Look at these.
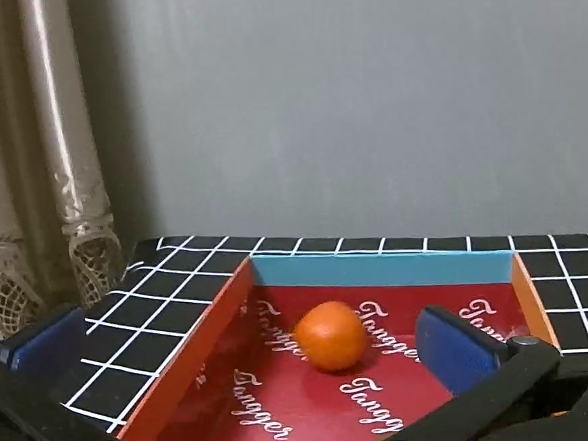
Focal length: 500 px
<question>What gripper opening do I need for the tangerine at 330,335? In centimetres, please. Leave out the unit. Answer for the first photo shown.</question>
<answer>3.8</answer>
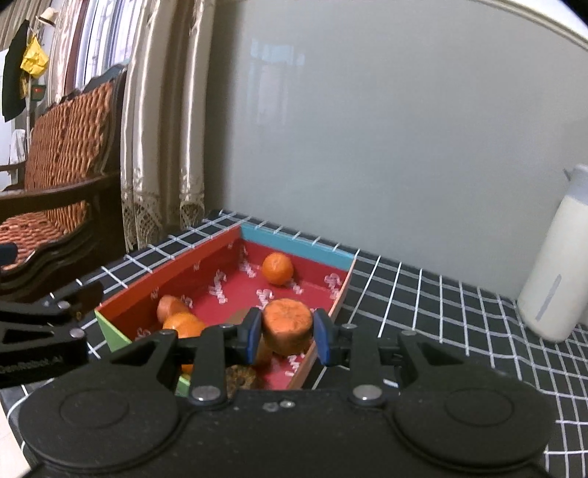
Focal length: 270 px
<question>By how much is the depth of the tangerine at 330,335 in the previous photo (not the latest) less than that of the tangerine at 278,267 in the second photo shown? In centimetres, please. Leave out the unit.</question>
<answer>6.7</answer>
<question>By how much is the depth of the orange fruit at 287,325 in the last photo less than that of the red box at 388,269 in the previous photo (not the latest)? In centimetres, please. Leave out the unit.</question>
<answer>17.0</answer>
